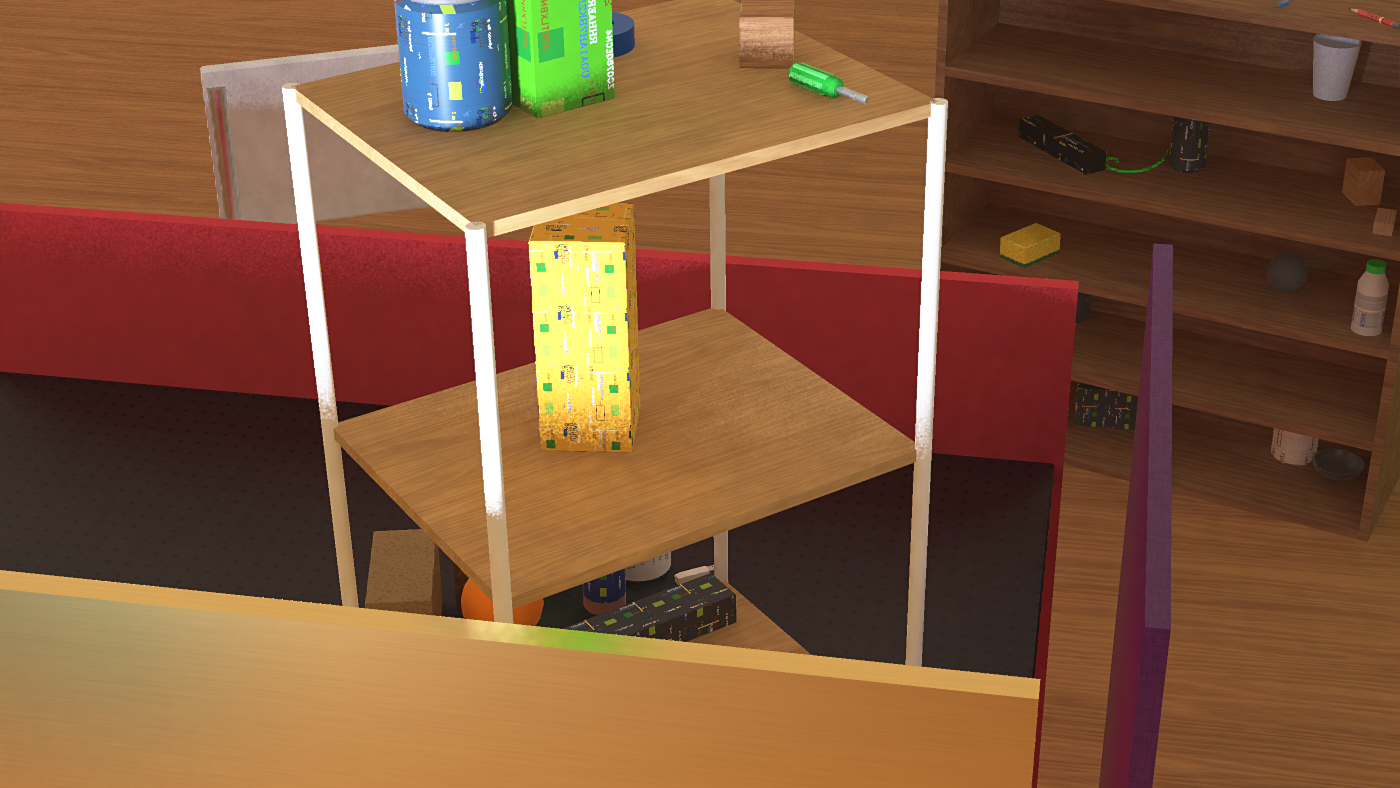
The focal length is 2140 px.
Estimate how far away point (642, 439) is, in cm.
182.8
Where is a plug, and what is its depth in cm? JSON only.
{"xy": [693, 574], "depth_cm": 220.5}
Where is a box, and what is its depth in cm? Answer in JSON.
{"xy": [586, 330], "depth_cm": 175.3}
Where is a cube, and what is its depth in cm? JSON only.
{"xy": [767, 33], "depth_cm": 170.6}
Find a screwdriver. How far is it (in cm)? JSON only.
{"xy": [822, 82], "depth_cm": 165.8}
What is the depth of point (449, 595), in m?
2.19
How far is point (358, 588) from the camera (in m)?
2.21
